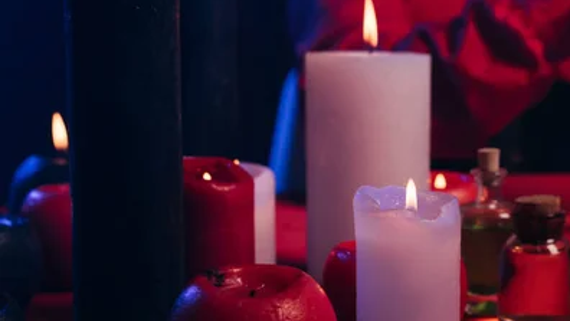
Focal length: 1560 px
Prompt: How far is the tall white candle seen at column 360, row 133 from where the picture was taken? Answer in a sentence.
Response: That's 100.8 centimetres.

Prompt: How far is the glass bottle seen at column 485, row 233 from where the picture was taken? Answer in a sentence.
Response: That's 101.2 centimetres.

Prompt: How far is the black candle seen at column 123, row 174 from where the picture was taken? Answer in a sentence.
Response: That's 85.4 centimetres.

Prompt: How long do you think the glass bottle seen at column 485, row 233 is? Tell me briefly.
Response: Looks like 10.9 centimetres.

